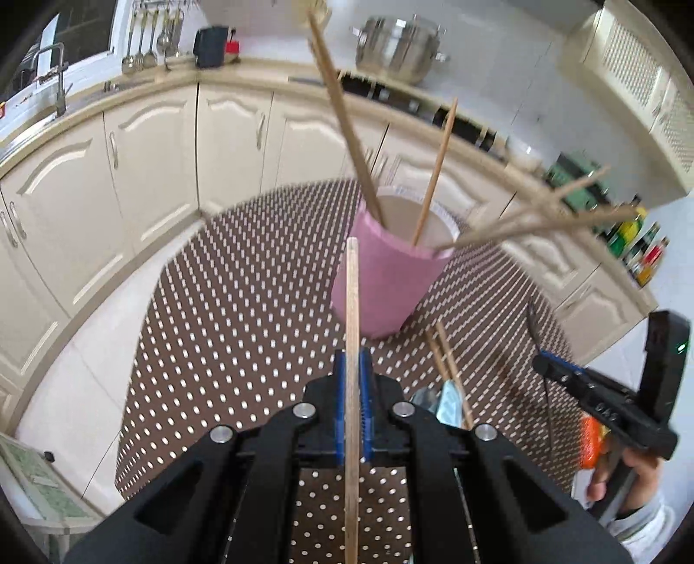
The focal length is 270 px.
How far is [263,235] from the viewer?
29.7 centimetres

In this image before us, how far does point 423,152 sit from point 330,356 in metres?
0.661

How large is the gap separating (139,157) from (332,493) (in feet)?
3.692

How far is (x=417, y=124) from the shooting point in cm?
60.9

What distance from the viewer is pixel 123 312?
802mm

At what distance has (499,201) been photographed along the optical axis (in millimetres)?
657

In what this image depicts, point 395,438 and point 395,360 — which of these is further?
point 395,360

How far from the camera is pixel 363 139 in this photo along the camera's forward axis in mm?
700

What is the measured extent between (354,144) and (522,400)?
1.036 feet

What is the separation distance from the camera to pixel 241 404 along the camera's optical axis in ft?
0.588

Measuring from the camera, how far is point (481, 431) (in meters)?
0.065

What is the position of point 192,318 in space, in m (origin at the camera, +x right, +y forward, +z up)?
(-0.140, 0.210, -0.025)

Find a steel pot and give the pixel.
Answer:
(399, 44)

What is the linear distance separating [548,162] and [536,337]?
43.64 inches

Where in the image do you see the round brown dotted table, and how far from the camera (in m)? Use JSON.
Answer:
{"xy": [226, 304], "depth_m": 0.230}

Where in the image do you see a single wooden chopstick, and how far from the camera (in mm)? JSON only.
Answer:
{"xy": [352, 313], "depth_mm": 136}

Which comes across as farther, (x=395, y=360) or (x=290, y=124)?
(x=290, y=124)

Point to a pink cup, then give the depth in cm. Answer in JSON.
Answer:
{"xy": [382, 273], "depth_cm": 19.8}

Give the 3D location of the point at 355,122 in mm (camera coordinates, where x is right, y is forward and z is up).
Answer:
(21, 671, 488)

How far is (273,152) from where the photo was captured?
833 millimetres

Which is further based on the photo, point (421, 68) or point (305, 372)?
point (421, 68)
